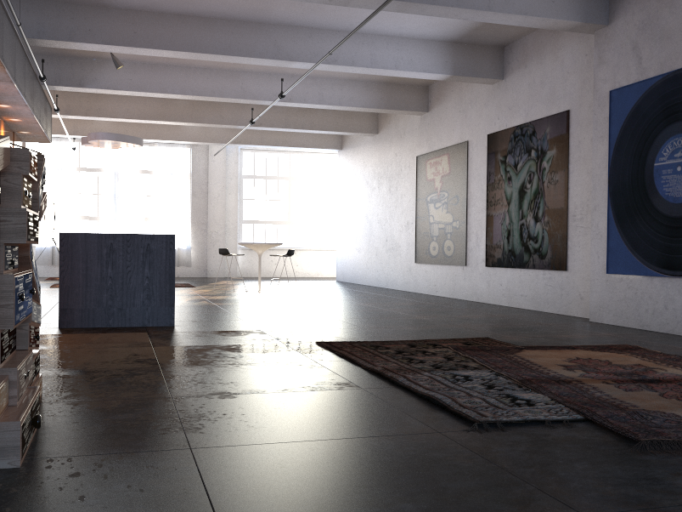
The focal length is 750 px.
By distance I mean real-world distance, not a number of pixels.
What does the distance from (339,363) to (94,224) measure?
16.9m

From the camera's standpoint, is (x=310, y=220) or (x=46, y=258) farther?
(x=310, y=220)

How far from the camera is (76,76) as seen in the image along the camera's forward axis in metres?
12.6

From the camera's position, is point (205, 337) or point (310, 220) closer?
point (205, 337)

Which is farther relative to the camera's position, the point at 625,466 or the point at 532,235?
the point at 532,235

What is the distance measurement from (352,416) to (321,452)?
0.69m

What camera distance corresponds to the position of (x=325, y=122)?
55.0ft

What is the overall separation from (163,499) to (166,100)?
14.3 m

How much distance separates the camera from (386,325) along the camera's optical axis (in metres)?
8.25

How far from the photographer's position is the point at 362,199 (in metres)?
18.2

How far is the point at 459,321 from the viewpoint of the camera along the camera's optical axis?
8857mm

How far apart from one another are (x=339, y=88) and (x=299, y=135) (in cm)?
578

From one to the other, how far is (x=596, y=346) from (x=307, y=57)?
617 centimetres

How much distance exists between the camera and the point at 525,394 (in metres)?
4.16

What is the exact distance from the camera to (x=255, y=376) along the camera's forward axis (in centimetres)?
483

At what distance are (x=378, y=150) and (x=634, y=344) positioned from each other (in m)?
10.9

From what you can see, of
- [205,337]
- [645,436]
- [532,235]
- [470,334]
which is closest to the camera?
[645,436]

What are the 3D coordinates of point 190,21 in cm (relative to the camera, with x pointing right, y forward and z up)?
(-204, 1021, 316)

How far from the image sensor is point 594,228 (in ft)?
29.4

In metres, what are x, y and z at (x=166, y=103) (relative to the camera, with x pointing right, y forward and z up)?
(-3.65, 15.79, 3.19)

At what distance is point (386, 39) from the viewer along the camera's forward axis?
1102 centimetres

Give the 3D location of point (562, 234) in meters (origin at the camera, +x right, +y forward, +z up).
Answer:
(2.95, 9.98, 0.29)

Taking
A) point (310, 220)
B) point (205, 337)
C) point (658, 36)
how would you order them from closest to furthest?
1. point (205, 337)
2. point (658, 36)
3. point (310, 220)
